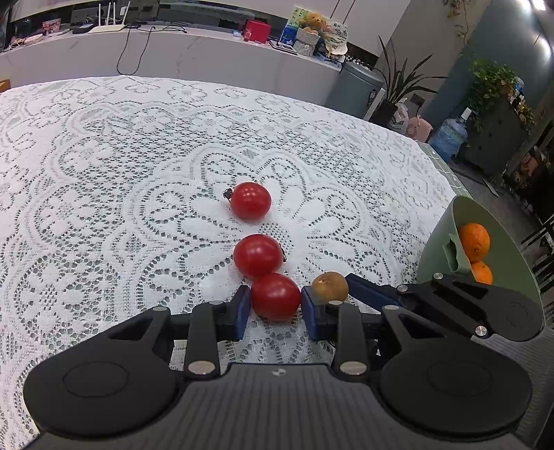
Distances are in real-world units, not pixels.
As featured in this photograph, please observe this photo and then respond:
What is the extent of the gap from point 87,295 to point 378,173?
1.228ft

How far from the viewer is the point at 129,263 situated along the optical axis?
0.154m

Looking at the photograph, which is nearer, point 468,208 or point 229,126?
point 468,208

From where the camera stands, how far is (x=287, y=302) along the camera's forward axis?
0.474ft

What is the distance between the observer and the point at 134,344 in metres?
0.064

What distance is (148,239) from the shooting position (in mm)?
170

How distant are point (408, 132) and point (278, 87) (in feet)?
3.969

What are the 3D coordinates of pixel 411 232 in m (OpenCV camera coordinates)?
(0.164, 0.001, 0.288)

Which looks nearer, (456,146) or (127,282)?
(127,282)

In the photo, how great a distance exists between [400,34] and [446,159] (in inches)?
48.50

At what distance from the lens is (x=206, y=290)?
0.164m

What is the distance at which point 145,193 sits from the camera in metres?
0.194

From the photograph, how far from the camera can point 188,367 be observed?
0.061m

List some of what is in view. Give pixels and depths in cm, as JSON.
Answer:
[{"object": "green bowl", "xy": [443, 235], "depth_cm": 18.3}]

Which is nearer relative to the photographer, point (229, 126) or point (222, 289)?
point (222, 289)

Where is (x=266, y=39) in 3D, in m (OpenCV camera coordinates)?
(-0.070, -1.116, 1.203)

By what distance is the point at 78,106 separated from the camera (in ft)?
0.774

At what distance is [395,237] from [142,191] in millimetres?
260
